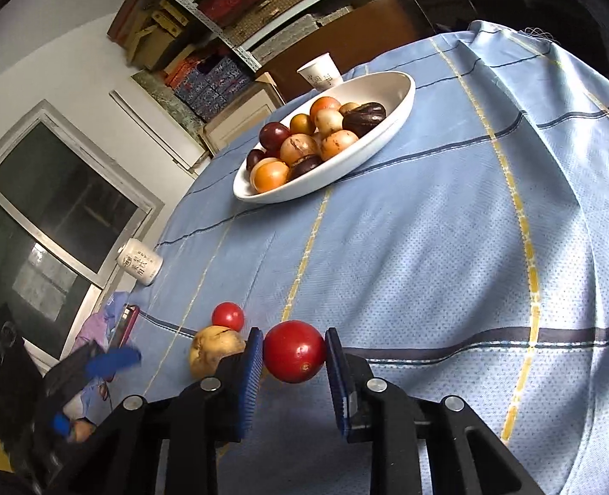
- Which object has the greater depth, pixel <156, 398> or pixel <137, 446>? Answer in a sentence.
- The more distant is pixel <156, 398>.
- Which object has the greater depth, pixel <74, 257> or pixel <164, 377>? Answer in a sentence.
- The more distant is pixel <74, 257>.
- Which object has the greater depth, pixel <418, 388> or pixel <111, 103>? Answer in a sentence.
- The more distant is pixel <111, 103>.
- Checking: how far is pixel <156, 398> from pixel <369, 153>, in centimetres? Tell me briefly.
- 31.9 centimeters
